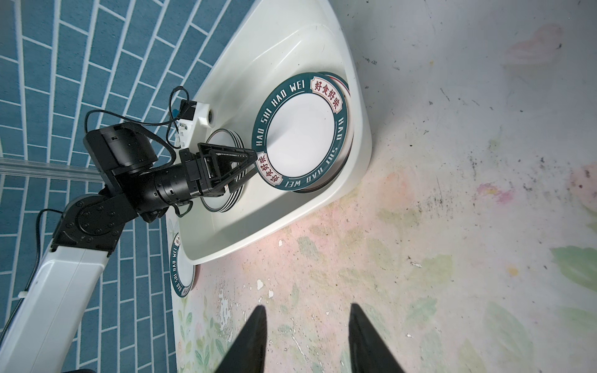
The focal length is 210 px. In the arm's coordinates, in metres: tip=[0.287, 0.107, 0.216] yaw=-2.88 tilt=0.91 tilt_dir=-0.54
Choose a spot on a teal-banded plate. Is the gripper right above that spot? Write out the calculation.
Teal-banded plate: pixel (299, 128)
Spot straight below the gripper: (417, 259)
Error right in the image ≈ -0.149 m
Error up in the image ≈ 0.181 m
Image right, in the arm's axes = (cos(yaw), sin(yaw)) = (cos(-2.88), sin(-2.88)) = (-0.966, -0.259)
Image up, in the arm's axes = (-sin(yaw), cos(yaw)) = (0.259, -0.966)
Move = error right · image right + error up · image up = -0.149 · (-0.966, -0.259) + 0.181 · (0.259, -0.966) = (0.191, -0.136) m
Target = tip + move = (0.287, 0.107) + (0.191, -0.136) = (0.478, -0.029) m
Distance to move = √(0.191² + (-0.136)²) = 0.234 m
Lined up (within 0.02 m)? 0.234 ≥ 0.02, so no
